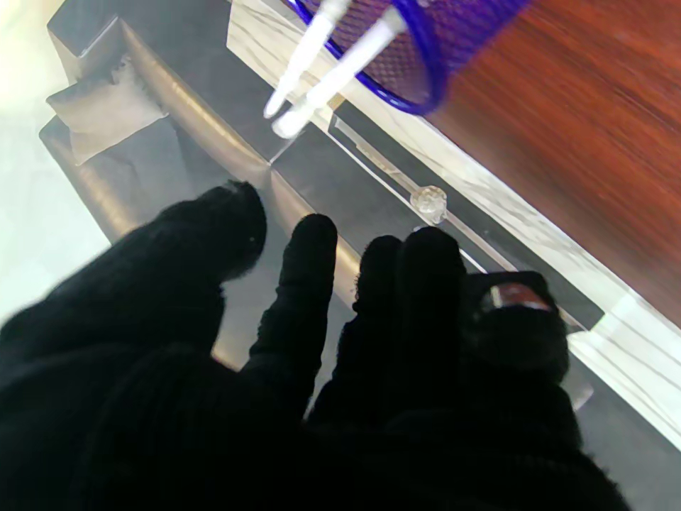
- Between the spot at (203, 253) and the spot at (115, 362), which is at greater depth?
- Farther: the spot at (203, 253)
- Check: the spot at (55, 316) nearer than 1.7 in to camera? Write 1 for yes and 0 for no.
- 0
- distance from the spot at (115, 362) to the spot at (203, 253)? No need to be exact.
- Somewhere around 1 in.
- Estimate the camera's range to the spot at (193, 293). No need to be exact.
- 3 in or so.
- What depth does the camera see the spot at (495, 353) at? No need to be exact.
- Estimated at 3 in.
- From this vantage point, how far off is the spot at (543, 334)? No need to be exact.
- Around 3 in.
